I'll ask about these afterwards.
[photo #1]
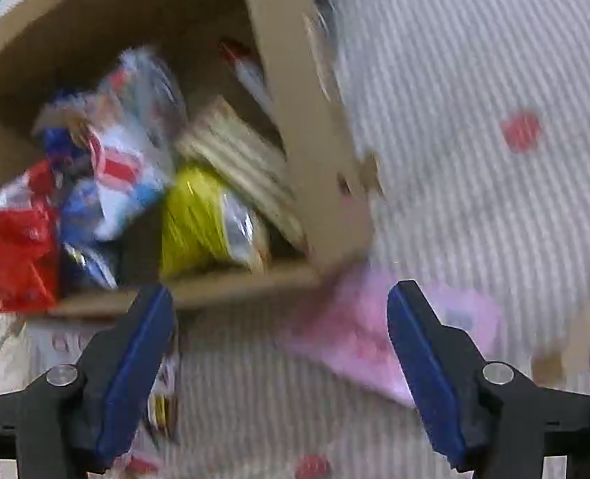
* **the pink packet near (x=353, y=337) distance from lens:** 22cm.
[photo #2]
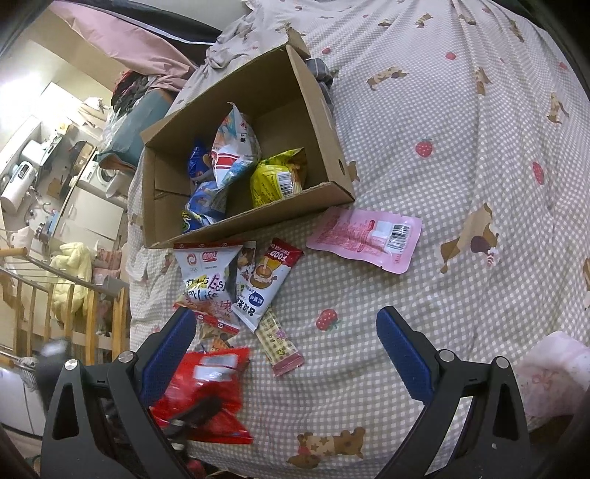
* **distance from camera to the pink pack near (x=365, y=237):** 20cm.
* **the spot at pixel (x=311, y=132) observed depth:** 27cm.
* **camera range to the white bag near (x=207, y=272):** 26cm.
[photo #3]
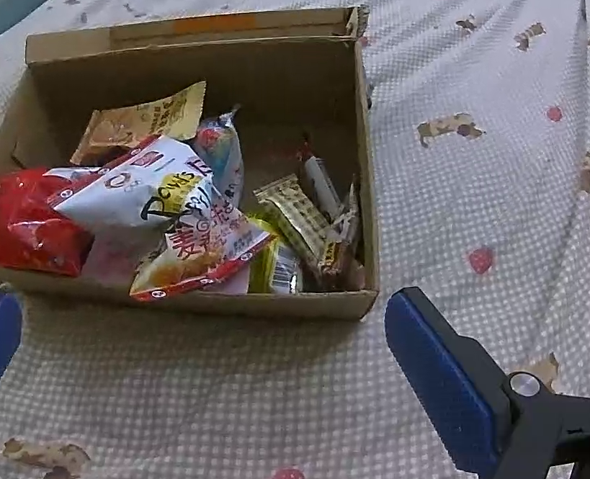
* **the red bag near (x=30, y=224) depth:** 24cm.
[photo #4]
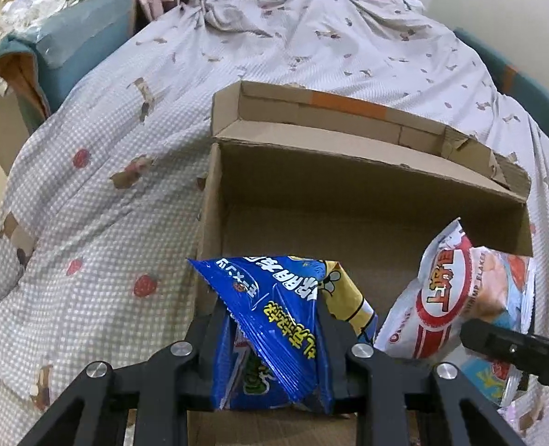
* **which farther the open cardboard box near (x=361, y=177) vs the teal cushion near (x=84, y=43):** The teal cushion.
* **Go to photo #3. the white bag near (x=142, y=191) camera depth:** 23cm.
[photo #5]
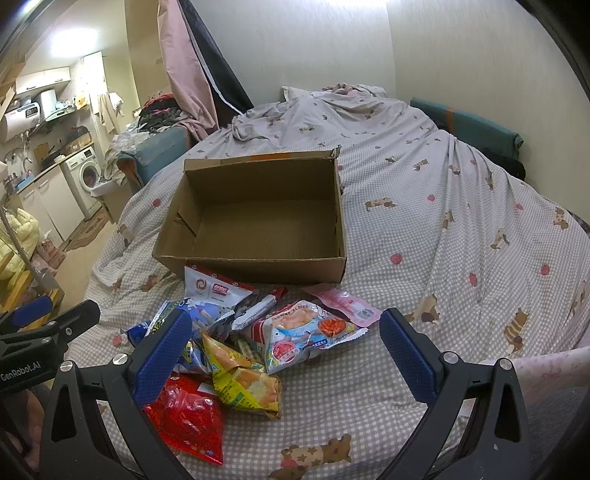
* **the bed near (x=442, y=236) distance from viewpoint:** 33cm.
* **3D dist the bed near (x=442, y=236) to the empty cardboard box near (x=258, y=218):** 35cm.
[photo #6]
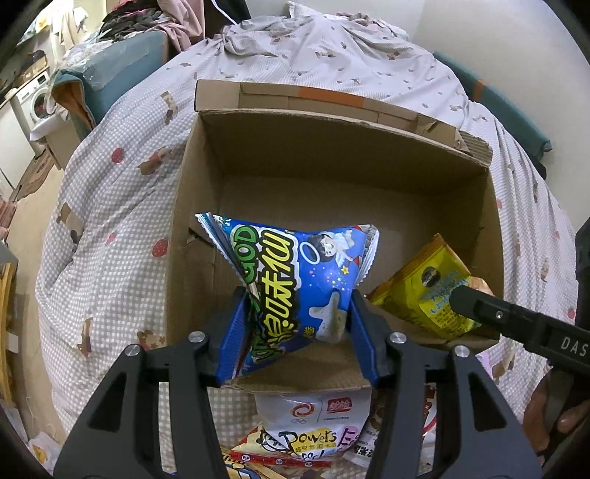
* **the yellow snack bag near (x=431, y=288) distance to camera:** 13cm.
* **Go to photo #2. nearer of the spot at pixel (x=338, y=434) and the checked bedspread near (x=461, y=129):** The spot at pixel (x=338, y=434).
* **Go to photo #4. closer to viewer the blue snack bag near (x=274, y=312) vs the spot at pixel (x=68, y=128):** The blue snack bag near (x=274, y=312).
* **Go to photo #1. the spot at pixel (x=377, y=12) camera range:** 27cm.
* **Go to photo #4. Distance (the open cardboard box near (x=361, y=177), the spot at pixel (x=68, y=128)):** 34cm.
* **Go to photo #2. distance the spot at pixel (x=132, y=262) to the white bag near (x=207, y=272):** 39cm.
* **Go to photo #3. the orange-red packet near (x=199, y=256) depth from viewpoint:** 24cm.
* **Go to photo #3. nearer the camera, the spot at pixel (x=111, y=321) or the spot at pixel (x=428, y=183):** The spot at pixel (x=111, y=321).
